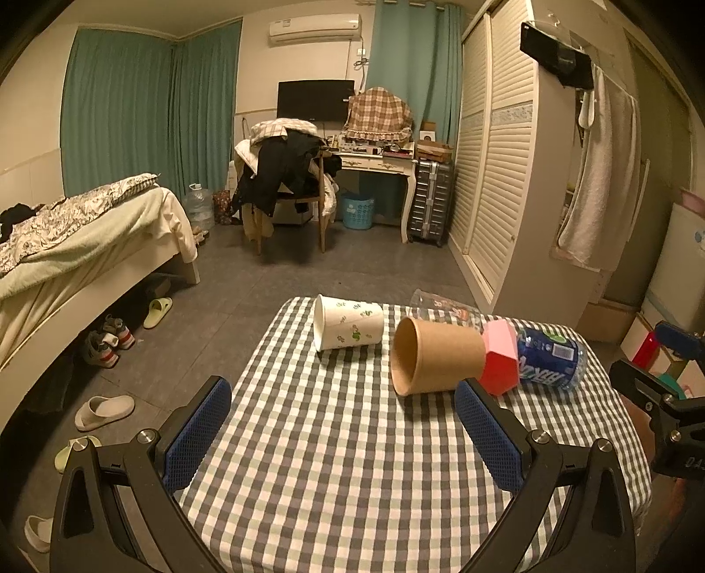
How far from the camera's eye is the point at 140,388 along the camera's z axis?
79.3cm

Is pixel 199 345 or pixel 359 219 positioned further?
pixel 359 219

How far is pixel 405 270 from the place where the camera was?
177.3 centimetres

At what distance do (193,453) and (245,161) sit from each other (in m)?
1.666

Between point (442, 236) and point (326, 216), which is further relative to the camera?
point (442, 236)

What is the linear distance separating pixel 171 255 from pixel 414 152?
193.2 centimetres

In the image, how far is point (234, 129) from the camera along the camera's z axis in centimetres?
233.9

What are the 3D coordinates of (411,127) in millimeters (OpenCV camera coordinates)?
(615, -1567, 2027)

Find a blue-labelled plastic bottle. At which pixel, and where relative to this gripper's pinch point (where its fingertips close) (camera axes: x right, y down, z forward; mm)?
(549,359), offset (263, 39, 137)

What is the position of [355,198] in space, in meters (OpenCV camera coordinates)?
(0.115, -0.926, 2.320)

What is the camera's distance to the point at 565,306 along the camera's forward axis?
41.95 inches

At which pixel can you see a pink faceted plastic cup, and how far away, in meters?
(500, 359), 0.268 meters

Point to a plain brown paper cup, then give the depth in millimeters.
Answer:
(434, 361), 254 millimeters

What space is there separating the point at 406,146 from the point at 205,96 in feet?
7.784

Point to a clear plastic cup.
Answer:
(445,306)

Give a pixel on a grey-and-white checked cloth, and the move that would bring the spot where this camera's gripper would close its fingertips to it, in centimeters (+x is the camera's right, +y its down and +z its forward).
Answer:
(335, 463), offset (-0.7, 11.6, 9.1)

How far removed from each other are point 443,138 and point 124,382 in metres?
2.832

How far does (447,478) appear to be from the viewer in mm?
204

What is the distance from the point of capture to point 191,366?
3.076ft

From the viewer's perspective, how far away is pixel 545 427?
0.771 feet

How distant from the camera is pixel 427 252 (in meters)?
2.075

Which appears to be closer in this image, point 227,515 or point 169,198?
point 227,515
